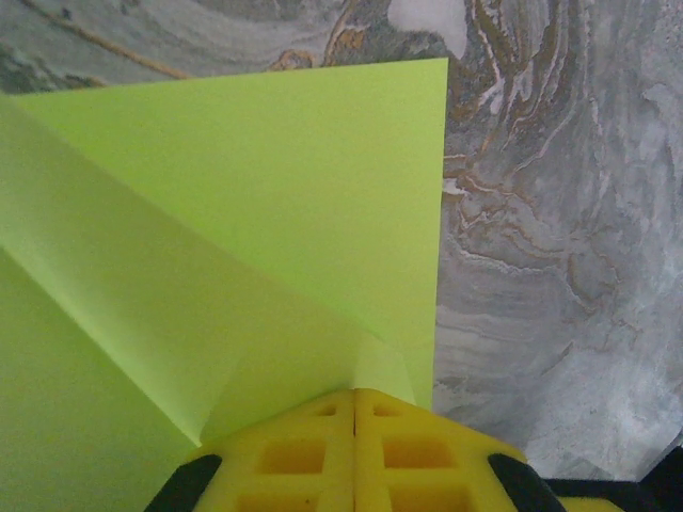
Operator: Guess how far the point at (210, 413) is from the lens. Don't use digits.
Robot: seven centimetres
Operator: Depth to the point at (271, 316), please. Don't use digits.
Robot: seven centimetres
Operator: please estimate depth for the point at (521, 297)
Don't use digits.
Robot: thirteen centimetres
